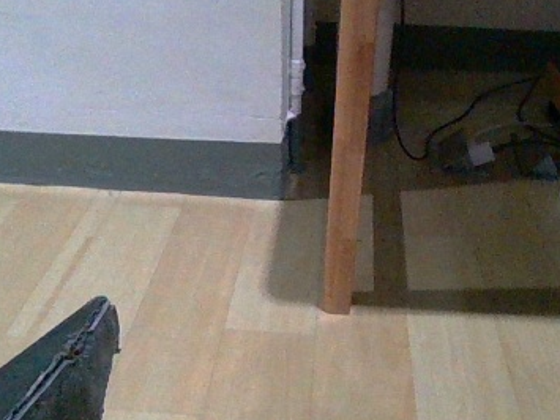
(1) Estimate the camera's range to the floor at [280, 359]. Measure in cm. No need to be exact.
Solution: 80 cm
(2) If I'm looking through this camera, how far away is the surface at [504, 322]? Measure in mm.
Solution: 845 mm
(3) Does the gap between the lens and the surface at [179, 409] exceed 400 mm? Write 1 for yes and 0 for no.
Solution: 1
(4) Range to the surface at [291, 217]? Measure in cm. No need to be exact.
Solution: 106 cm
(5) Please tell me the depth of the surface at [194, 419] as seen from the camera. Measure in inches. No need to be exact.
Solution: 28 in
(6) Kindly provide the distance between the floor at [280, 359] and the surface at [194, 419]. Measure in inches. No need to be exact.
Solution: 5 in
